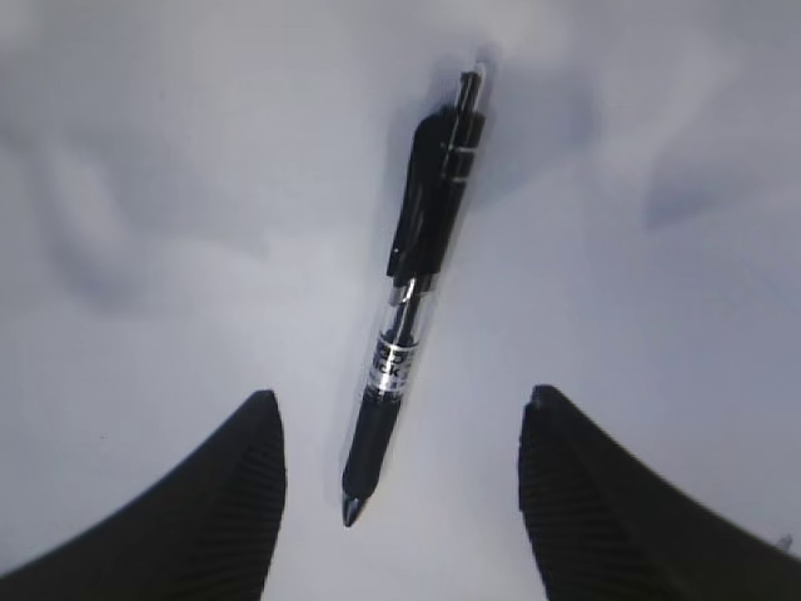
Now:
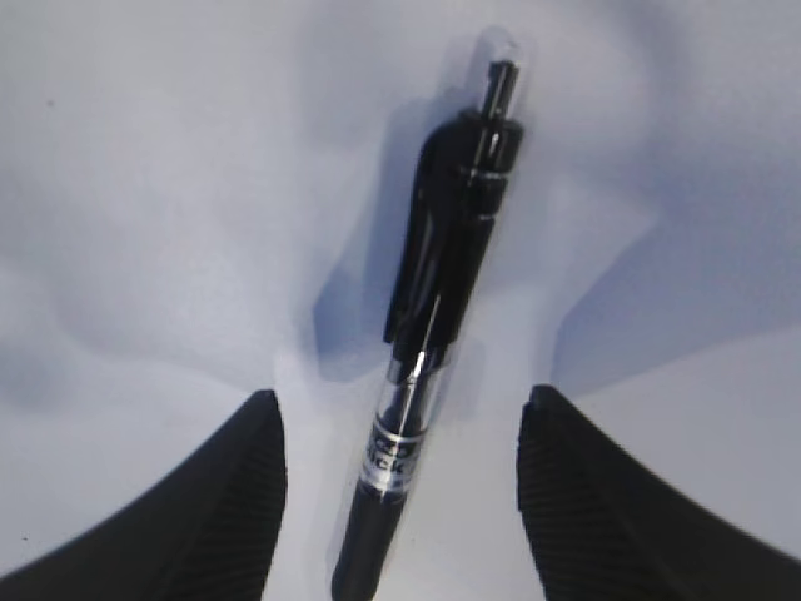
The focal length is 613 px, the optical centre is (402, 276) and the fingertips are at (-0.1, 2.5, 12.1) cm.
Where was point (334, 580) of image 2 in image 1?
[344, 472]
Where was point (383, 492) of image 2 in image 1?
[383, 392]
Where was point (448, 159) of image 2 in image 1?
[432, 139]
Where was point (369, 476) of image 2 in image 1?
[374, 380]
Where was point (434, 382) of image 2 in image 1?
[424, 304]
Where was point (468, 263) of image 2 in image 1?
[445, 213]
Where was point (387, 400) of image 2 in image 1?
[388, 321]
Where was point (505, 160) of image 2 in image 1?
[472, 139]
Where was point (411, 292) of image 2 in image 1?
[406, 234]
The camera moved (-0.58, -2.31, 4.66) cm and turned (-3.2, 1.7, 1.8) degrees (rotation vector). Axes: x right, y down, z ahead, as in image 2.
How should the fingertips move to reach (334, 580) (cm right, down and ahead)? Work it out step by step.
Same point in image 1: (344, 472)
Lens distortion: small
With the camera's turn undone = (344, 472) rotated by (3.2, -1.7, -1.8) degrees = (332, 437)
Disparity in y = 437 - 580 = -143 px
Pixels from centre = 437 - 276 = 161 px
Depth = (focal length * move down - pixels from centre * move ahead) / disparity = (613 * (-2.31) - 161 * 4.66) / (-143) = (-1416.03 - 750.26) / (-143) = -2166.29 / (-143) = 15.1 cm
Right of the camera = (x - centre x) * depth / focal length = (334 - 402) * 15.1 / 613 = -1.7 cm
Down from the camera = (y - centre y) * depth / focal length = (580 - 276) * 15.1 / 613 = 7.5 cm
Offset = (right, down, depth) - fingertips = (-1.7, 7.5, 15.1) - (-0.1, 2.5, 12.1) = (-1.6, 5.0, 3.0) cm
Is that point where the fingertips would close? no
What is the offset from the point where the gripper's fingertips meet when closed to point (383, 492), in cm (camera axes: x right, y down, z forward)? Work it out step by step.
Same point in image 1: (383, 392)
Lens distortion: small
With the camera's turn undone = (383, 392) rotated by (3.2, -1.7, -1.8) degrees = (368, 358)
Disparity in y = 358 - 492 = -134 px
Pixels from centre = 358 - 276 = 82 px
Depth = (focal length * move down - pixels from centre * move ahead) / disparity = (613 * (-2.31) - 82 * 4.66) / (-134) = (-1416.03 - 382.12) / (-134) = -1798.15 / (-134) = 13.4 cm
Right of the camera = (x - centre x) * depth / focal length = (383 - 402) * 13.4 / 613 = -0.4 cm
Down from the camera = (y - centre y) * depth / focal length = (492 - 276) * 13.4 / 613 = 4.7 cm
Offset = (right, down, depth) - fingertips = (-0.4, 4.7, 13.4) - (-0.1, 2.5, 12.1) = (-0.3, 2.2, 1.3) cm
Is that point where the fingertips would close? no
